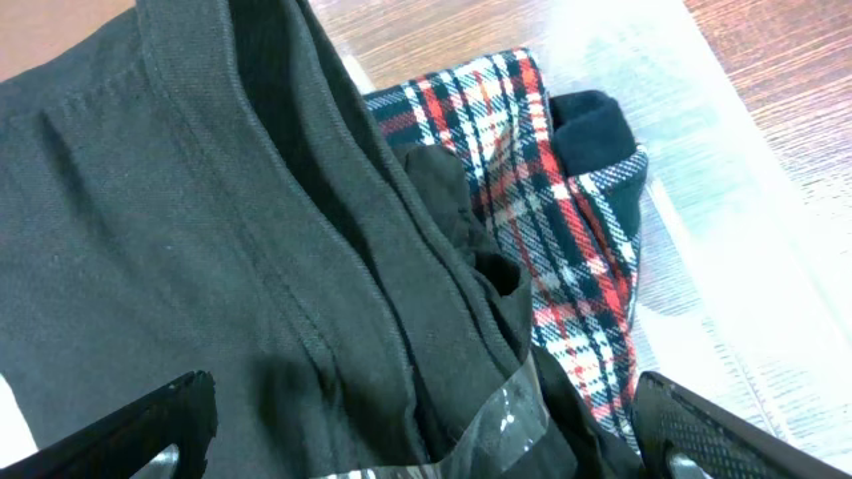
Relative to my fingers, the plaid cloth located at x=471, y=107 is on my right.
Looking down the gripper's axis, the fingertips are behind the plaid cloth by 9.7 centimeters.
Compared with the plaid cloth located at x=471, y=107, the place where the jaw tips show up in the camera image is lower.
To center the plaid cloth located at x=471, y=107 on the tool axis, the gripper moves 1.7 centimeters to the right and 4.6 centimeters up.
